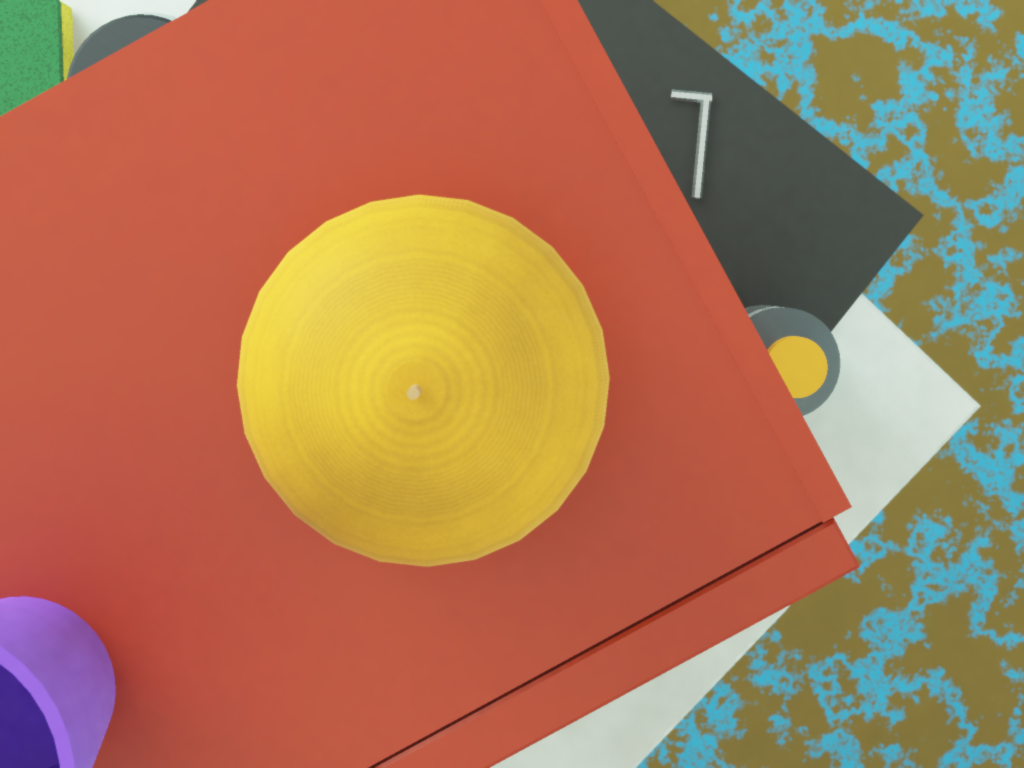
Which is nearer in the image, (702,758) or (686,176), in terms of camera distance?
(686,176)

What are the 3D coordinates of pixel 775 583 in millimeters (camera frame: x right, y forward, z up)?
(66, 484, -50)

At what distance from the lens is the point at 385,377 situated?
15.88 inches

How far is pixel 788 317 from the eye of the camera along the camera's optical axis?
978 millimetres

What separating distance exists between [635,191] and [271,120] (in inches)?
3.60

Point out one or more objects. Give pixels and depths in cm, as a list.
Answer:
- hex key (701, 136): 107.1 cm

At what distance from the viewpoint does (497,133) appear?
477 mm

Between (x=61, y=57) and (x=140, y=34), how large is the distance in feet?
0.296

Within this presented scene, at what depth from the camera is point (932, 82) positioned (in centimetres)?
180.5

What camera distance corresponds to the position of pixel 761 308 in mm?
1023

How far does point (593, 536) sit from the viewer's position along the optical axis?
1.584 feet

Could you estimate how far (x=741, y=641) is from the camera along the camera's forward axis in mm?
1092

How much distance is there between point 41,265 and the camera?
1.573 feet

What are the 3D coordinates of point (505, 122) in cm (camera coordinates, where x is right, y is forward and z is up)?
(-0.2, 47.7, 6.4)

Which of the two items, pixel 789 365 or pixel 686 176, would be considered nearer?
pixel 789 365

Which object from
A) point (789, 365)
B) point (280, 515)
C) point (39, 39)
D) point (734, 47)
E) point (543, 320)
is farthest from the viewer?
point (734, 47)

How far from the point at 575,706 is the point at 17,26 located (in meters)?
0.678

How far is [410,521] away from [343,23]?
0.135m
